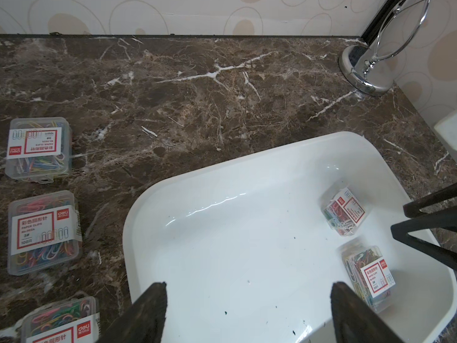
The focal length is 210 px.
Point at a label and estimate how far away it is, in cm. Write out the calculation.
Position in the image: (31, 142)
Endpoints: (33, 128), (34, 156)
Size in pixels = √((34 − 33)² + (156 − 128)²) = 28 px
Actual size ≈ 3.3 cm
Distance = focal length × actual size ÷ size in pixels = 210 × 3.3 ÷ 28 = 24.8 cm
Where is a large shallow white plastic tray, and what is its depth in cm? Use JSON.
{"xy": [228, 233], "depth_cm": 27.4}
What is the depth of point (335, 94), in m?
0.466
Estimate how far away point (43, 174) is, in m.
0.233
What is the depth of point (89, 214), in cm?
24.3
